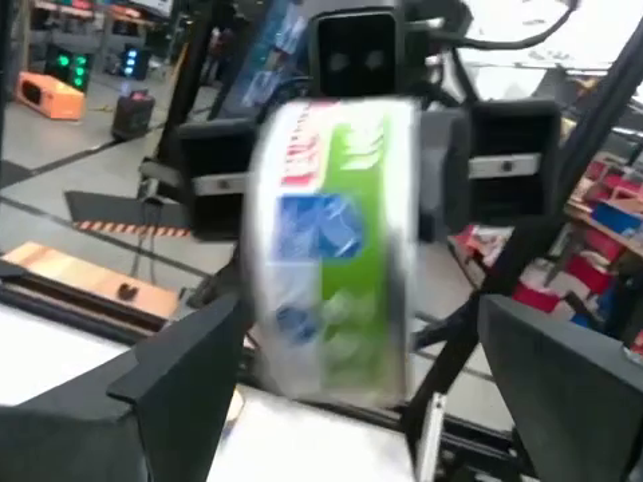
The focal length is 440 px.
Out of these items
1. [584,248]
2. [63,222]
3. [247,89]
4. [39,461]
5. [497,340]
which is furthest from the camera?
[584,248]

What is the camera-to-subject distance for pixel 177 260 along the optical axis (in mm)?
2583

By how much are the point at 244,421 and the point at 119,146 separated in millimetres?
3677

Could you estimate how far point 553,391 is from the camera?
0.259 ft

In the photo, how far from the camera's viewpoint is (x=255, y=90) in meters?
1.025

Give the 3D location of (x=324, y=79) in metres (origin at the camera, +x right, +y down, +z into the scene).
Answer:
(0.002, -0.084, 0.226)

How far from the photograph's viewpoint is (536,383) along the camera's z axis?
0.084 meters

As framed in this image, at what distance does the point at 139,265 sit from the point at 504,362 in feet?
8.232

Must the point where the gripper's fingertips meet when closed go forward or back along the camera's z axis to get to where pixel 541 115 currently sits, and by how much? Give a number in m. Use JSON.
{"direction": "forward", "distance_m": 0.096}

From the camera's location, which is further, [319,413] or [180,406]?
[319,413]

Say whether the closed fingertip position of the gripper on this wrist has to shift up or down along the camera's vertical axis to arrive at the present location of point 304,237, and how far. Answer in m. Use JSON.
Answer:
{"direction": "up", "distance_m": 0.021}

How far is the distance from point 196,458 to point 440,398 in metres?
0.683

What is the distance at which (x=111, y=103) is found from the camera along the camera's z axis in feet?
14.143

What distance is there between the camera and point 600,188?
169.27 inches

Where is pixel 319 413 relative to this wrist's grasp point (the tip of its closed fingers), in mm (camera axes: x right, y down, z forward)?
(-14, 262, 597)

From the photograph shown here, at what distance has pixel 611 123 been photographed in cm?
51.9

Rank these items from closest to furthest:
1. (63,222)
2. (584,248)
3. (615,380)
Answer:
(615,380), (63,222), (584,248)

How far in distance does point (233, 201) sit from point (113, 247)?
246.8 cm

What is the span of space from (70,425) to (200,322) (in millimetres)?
42

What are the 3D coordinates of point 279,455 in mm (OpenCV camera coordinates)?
(-59, 300, 600)

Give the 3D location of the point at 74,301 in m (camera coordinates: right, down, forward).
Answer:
(-0.399, 0.098, 0.696)

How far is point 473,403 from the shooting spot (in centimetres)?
248.3

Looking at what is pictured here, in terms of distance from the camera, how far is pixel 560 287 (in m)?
4.112

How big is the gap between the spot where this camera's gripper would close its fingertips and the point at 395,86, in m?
0.158

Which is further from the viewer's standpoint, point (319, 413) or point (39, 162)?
point (39, 162)

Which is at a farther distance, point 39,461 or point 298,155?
point 298,155
